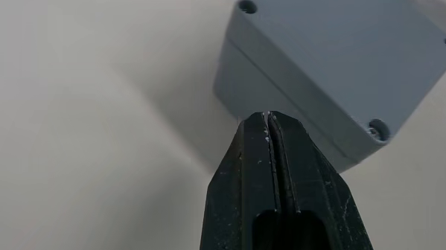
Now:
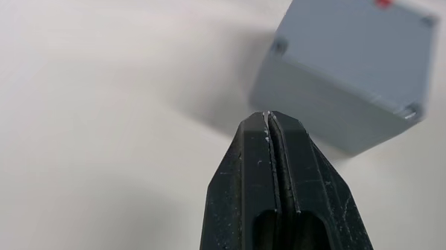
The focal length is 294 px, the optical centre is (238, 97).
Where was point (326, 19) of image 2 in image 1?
[338, 7]
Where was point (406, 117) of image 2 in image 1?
moved
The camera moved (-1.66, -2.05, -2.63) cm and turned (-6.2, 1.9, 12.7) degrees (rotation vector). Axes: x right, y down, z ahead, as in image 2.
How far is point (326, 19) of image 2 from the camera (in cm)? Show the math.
Same point in image 1: (338, 7)
Lens distortion: small
With the camera's turn undone = (338, 7) rotated by (6.2, -1.9, -12.7) degrees = (305, -48)
Shift in y = -48 - 19 = -67 px
Pixels from centre = -48 - 97 = -145 px
Depth = (focal length * move down - pixels from centre * move ahead) / shift = (294 * (-2.05) - (-145) * (-2.63)) / (-67) = (-602.7 - 381.35) / (-67) = -984.05 / (-67) = 14.7 cm
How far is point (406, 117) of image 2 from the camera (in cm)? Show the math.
Same point in image 1: it moved, so can't triangulate
Depth by eye ~ 12.9 cm
